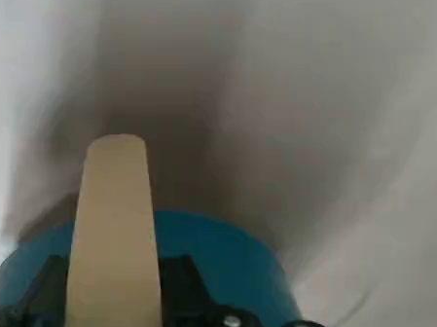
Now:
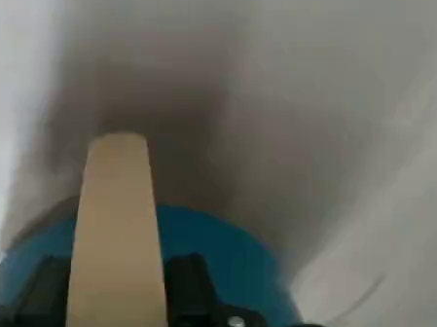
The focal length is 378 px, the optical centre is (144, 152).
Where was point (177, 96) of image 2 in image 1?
[172, 138]
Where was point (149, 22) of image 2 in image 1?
[145, 76]
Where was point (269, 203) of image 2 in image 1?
[260, 228]
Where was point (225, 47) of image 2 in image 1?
[214, 94]
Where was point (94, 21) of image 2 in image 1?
[95, 77]
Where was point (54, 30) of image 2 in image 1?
[59, 85]
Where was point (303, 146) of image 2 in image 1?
[290, 177]
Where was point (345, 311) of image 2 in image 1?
[338, 322]
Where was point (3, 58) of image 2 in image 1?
[13, 110]
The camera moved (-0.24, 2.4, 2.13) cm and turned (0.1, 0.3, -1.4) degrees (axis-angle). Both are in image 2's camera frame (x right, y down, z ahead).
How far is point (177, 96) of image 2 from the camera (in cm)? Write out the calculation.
Same point in image 1: (172, 138)
Lens distortion: small
Corrected for the turn = (172, 138) rotated by (-0.1, -0.3, 1.4) degrees = (170, 139)
Shift in y = 139 - 96 = 43 px
Pixels from centre = 139 - 152 = -13 px
Depth = (focal length * move down - pixels from centre * move ahead) / shift = (378 * 2.4 - (-13) * 2.13) / 43 = (907.2 - (-27.69)) / 43 = 934.89 / 43 = 21.7 cm
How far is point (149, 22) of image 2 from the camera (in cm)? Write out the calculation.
Same point in image 1: (145, 76)
Lens distortion: small
Corrected for the turn = (145, 76) rotated by (-0.1, -0.3, 1.4) degrees = (145, 77)
Shift in y = 77 - 22 = 55 px
Pixels from centre = 77 - 152 = -75 px
Depth = (focal length * move down - pixels from centre * move ahead) / shift = (378 * 2.4 - (-75) * 2.13) / 55 = (907.2 - (-159.75)) / 55 = 1066.95 / 55 = 19.4 cm
